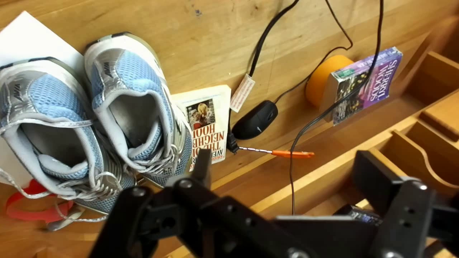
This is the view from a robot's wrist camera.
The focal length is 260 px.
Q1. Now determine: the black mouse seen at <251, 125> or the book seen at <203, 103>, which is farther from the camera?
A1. The black mouse

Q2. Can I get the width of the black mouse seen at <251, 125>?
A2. 4.9 cm

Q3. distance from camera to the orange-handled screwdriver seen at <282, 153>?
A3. 57.5 cm

